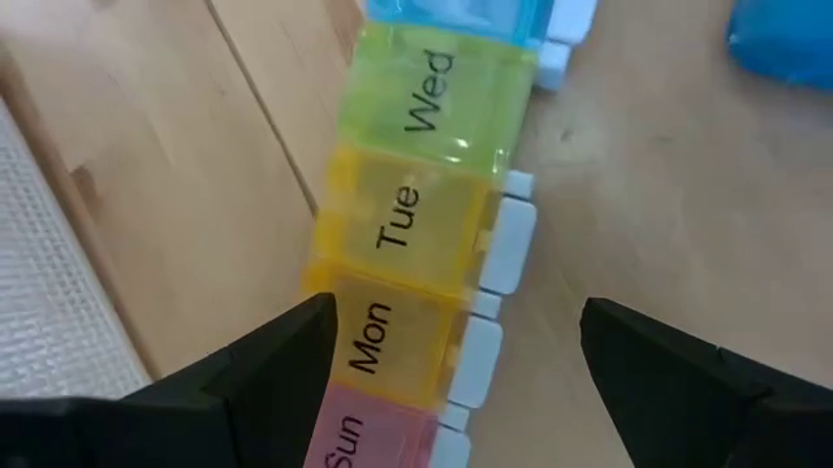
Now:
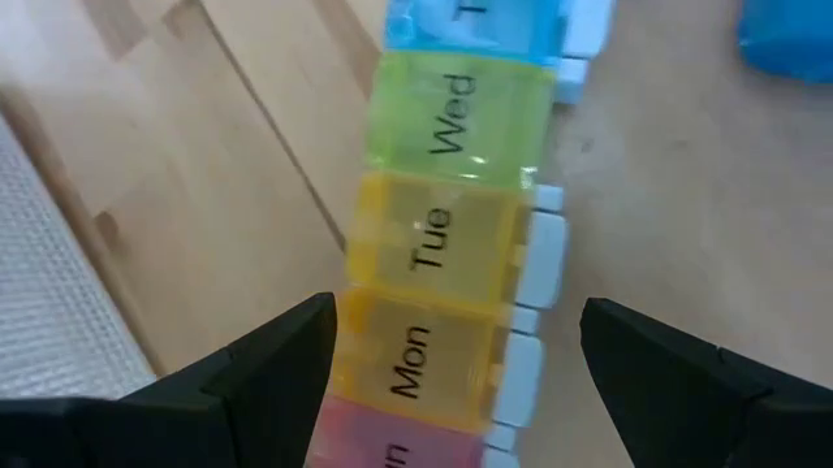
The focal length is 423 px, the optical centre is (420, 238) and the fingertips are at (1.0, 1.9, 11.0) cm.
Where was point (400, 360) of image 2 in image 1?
[360, 335]
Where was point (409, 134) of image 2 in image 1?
[384, 109]
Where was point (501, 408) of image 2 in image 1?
[457, 389]
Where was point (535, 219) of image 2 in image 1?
[504, 205]
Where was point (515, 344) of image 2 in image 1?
[475, 327]
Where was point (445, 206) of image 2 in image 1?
[415, 185]
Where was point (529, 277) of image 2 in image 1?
[493, 263]
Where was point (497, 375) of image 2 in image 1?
[455, 356]
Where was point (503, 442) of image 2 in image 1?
[456, 422]
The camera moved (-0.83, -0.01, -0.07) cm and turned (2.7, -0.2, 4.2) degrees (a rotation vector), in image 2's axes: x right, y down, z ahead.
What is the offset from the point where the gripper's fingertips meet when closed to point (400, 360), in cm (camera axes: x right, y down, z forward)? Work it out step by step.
Same point in image 1: (360, 335)
Lens distortion: small
Corrected for the turn = (360, 335) rotated by (-2.7, 0.2, -4.2) degrees = (369, 360)
Parallax in x = 369 − 400 = -31 px
Pixels from centre = 369 − 420 = -51 px
Depth = (focal length × move right − pixels from centre × move ahead) / parallax = (423 × (-0.83) − (-51) × (-0.07)) / (-31) = (-351.09 − 3.57) / (-31) = -354.66 / (-31) = 11.4 cm
Right of the camera = (x − centre x) × depth / focal length = (400 − 420) × 11.4 / 423 = -0.5 cm
Down from the camera = (y − centre y) × depth / focal length = (360 − 238) × 11.4 / 423 = 3.3 cm
From the fingertips = (right, down, depth) − fingertips = (-0.5, 3.3, 11.4) − (1.0, 1.9, 11.0) = (-1.5, 1.4, 0.4) cm
Would closing now pinch that exact spot? maybe
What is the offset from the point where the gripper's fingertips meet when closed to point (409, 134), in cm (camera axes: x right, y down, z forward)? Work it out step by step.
Same point in image 1: (384, 109)
Lens distortion: small
Corrected for the turn = (384, 109) rotated by (-2.7, 0.2, -4.2) degrees = (377, 133)
Parallax in x = 377 − 409 = -32 px
Pixels from centre = 377 − 420 = -43 px
Depth = (focal length × move right − pixels from centre × move ahead) / parallax = (423 × (-0.83) − (-43) × (-0.07)) / (-32) = (-351.09 − 3.01) / (-32) = -354.1 / (-32) = 11.1 cm
Right of the camera = (x − centre x) × depth / focal length = (409 − 420) × 11.1 / 423 = -0.3 cm
Down from the camera = (y − centre y) × depth / focal length = (134 − 238) × 11.1 / 423 = -2.7 cm
From the fingertips = (right, down, depth) − fingertips = (-0.3, -2.7, 11.1) − (1.0, 1.9, 11.0) = (-1.3, -4.6, 0.1) cm
Would closing now pinch that exact spot? no
